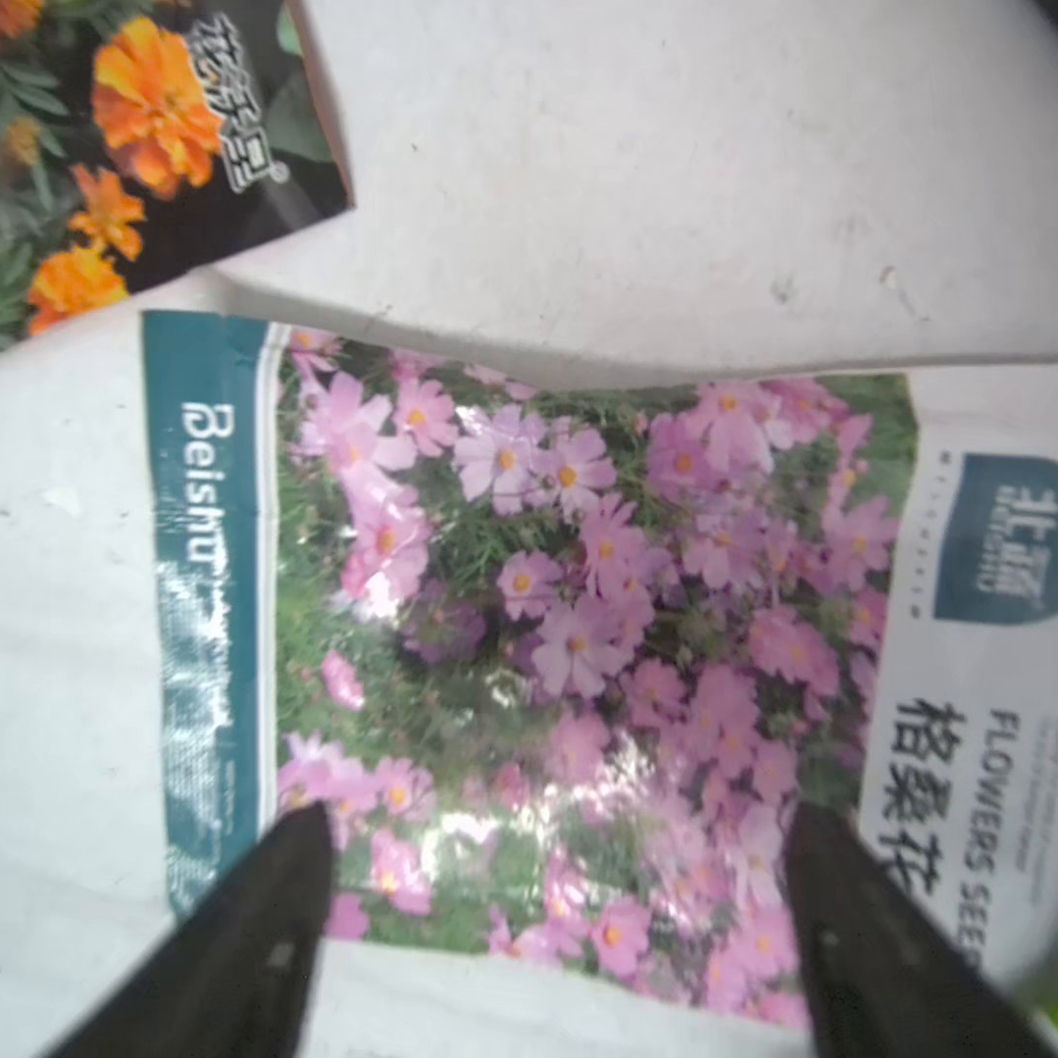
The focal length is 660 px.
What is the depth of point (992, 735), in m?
0.110
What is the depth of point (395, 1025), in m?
0.134
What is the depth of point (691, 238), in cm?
10.8
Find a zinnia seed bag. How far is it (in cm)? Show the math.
Position in the image: (547, 627)
Endpoints: (636, 993), (671, 388)
Span in pixels = √((671 - 636)² + (993 - 388)²) = 606 px
True span ≈ 10.2 cm
Depth = focal length × true span / span in pixels = 660 × 10.2 / 606 = 11.1 cm
